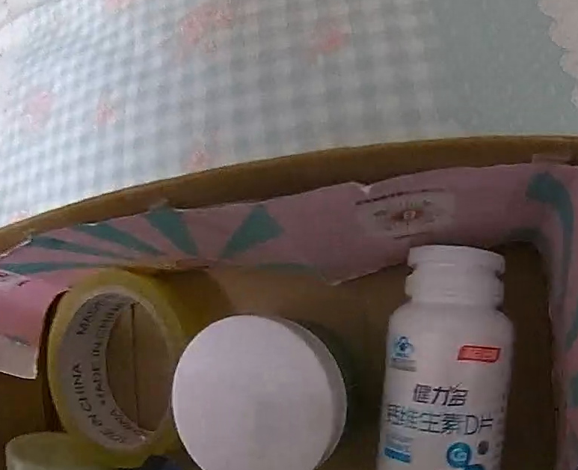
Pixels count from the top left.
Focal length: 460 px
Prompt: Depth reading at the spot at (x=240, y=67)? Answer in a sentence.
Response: I'd estimate 9.9 in.

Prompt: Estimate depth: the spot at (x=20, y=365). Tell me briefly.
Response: About 9.6 in.

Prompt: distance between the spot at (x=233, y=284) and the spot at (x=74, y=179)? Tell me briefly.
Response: approx 6.1 in

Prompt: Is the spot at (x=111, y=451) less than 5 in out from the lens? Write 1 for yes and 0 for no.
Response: 0

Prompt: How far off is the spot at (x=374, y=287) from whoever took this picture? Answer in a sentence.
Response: It's roughly 7.5 in from the lens.

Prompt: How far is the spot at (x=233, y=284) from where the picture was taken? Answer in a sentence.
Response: It's about 8.6 in away.

